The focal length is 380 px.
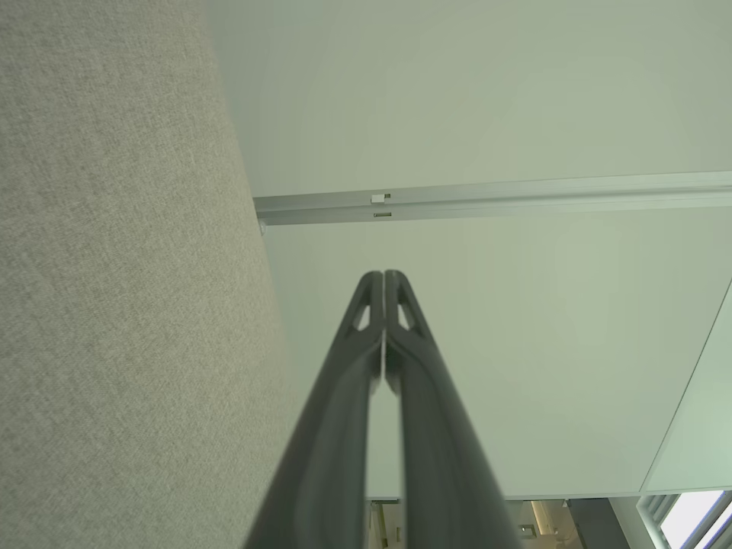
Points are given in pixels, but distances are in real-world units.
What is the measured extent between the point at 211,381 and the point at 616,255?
2.438 ft

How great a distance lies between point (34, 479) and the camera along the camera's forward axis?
148 millimetres

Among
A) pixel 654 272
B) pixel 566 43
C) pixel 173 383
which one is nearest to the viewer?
pixel 173 383

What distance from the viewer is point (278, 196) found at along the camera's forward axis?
710 millimetres

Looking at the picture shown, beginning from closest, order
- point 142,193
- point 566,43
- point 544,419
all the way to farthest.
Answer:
point 142,193 → point 566,43 → point 544,419

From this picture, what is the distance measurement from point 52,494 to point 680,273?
93.8 cm

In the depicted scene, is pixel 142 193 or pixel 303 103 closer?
pixel 142 193

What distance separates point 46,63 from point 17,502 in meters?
0.181

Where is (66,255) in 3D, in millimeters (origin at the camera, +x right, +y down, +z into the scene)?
(-134, -8, 164)

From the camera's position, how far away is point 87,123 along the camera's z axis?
0.574 feet

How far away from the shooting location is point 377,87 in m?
0.602

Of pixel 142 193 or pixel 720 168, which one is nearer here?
pixel 142 193

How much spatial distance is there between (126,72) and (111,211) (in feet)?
0.265

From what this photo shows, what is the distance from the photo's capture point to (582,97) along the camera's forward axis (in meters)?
0.577

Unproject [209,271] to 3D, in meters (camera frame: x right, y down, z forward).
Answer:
(-0.119, -0.003, 0.284)

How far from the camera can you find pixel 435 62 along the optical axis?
1.889 feet

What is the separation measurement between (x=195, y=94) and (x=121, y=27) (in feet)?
0.254

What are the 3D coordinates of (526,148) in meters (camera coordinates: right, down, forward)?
(0.279, -0.219, 0.628)

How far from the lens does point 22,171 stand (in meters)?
0.144

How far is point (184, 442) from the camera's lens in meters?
0.245

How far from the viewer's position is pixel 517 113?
1.972 ft

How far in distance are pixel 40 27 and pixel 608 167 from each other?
0.739 meters
